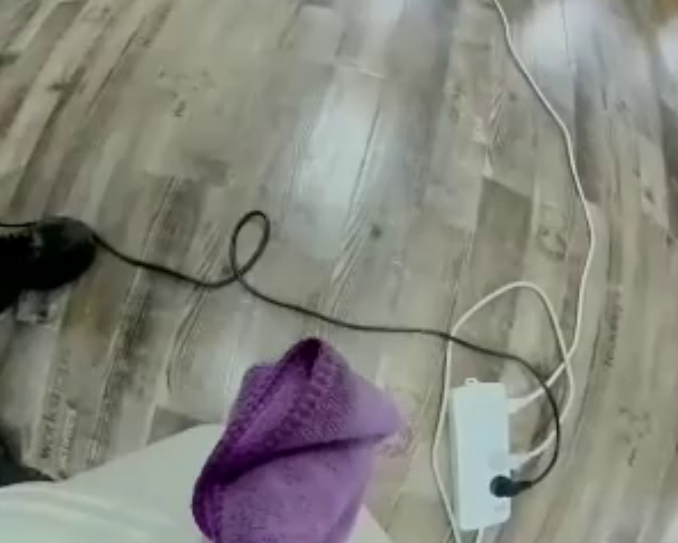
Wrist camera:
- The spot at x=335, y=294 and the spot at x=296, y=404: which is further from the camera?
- the spot at x=335, y=294
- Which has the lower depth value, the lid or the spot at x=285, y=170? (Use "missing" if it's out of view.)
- missing
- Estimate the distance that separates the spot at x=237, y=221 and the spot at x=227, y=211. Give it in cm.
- about 2.1 centimetres
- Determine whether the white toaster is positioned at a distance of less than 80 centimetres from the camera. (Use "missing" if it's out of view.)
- missing
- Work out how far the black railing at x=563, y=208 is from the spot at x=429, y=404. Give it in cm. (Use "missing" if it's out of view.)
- missing
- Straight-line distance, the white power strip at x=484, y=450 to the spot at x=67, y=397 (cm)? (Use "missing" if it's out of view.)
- about 64.3 centimetres
